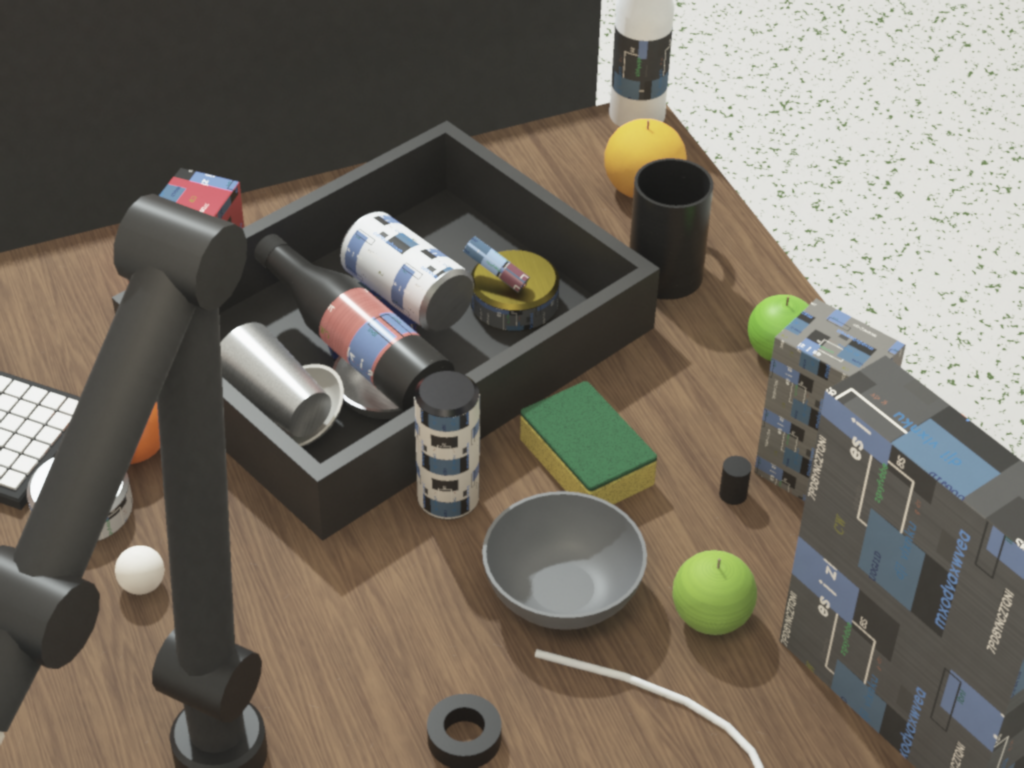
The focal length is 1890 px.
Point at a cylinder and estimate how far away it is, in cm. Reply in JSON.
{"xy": [735, 480], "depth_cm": 161.7}
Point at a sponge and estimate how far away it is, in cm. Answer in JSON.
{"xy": [588, 445], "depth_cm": 163.6}
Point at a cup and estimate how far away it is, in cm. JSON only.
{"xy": [273, 380], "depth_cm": 163.6}
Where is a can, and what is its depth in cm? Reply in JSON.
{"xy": [407, 271], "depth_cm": 171.3}
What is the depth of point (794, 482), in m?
1.637
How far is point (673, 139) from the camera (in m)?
1.893
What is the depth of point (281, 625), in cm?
153.9
